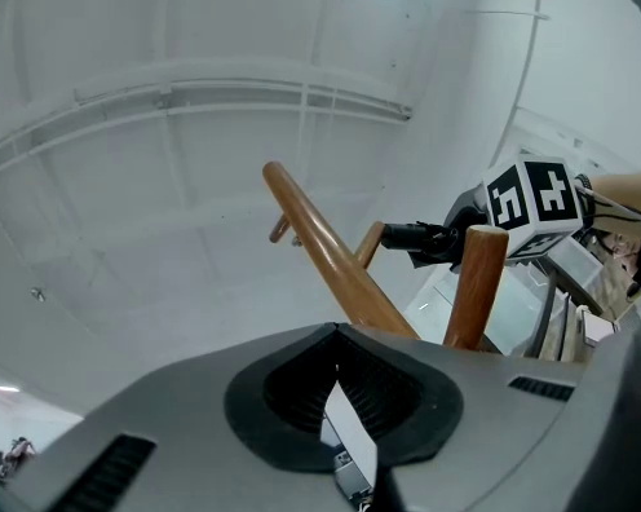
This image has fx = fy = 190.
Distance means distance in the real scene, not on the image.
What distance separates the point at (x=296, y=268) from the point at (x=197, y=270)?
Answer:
1.56 m
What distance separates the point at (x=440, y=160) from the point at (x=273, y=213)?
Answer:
2.21 m
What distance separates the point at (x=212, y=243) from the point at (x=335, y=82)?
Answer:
2.35 m
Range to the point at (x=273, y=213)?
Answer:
2.47 m
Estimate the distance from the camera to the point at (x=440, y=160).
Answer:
1.92 m
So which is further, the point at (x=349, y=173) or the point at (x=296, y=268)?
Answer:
the point at (x=296, y=268)
